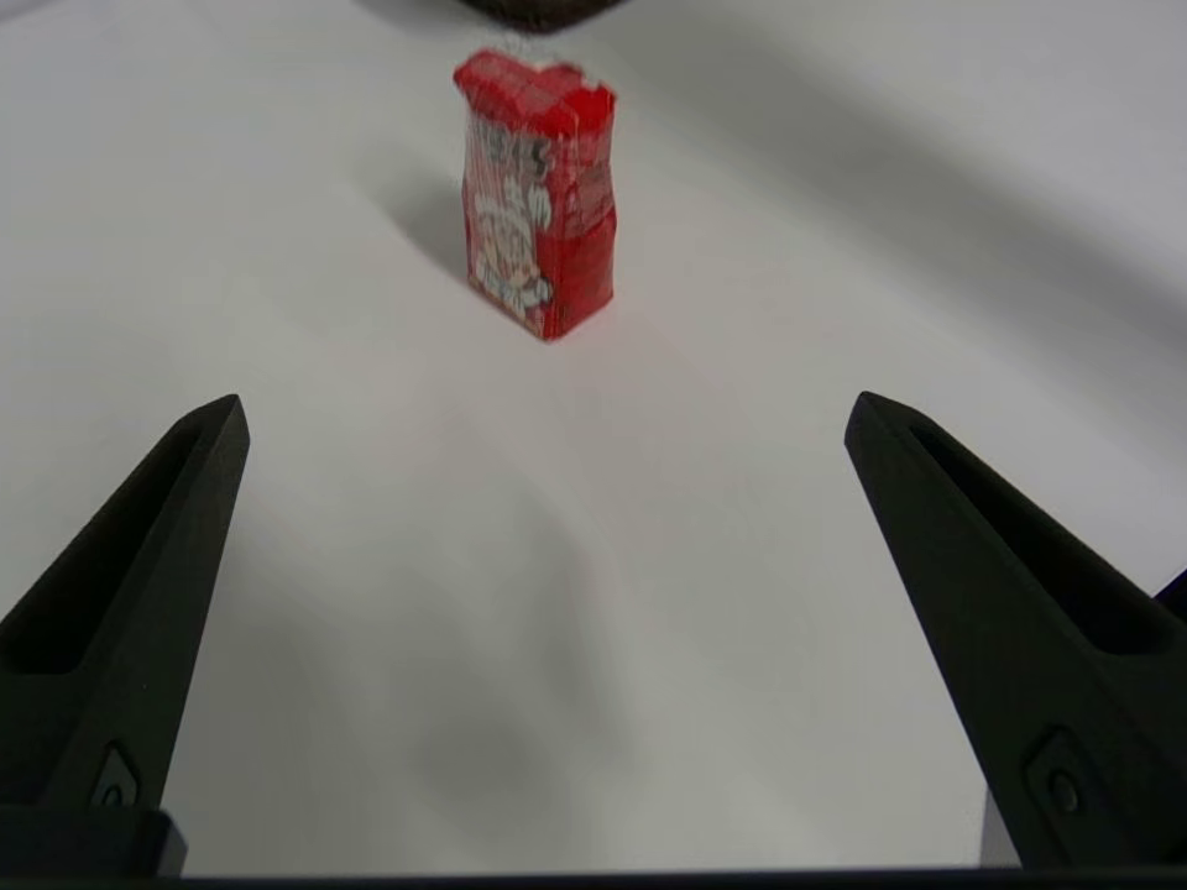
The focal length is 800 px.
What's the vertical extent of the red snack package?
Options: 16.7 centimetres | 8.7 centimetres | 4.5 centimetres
8.7 centimetres
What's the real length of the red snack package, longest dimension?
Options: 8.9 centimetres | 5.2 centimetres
8.9 centimetres
